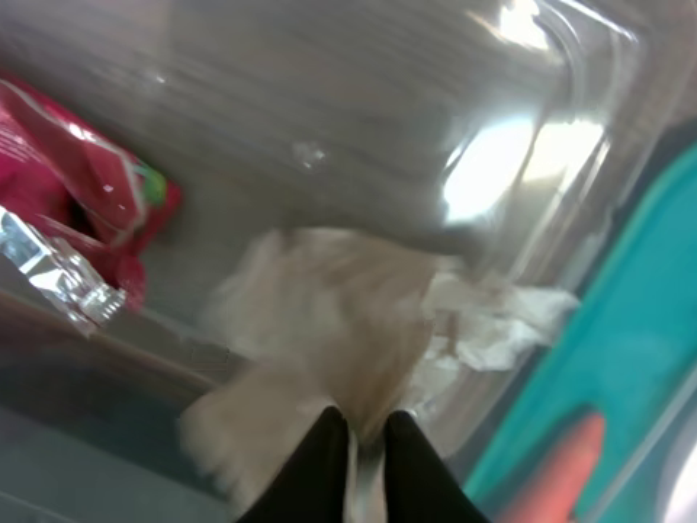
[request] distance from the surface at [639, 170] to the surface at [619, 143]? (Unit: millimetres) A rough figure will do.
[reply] 12 mm
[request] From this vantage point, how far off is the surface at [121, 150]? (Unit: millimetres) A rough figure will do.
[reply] 163 mm
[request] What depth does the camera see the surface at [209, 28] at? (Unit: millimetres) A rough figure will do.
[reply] 162 mm
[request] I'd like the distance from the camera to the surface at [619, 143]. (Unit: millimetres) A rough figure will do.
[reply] 157 mm
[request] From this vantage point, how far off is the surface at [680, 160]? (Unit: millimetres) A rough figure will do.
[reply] 154 mm
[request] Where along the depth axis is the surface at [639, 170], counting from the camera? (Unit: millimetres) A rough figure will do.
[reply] 157 mm
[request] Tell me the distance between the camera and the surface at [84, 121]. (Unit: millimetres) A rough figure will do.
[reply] 170 mm
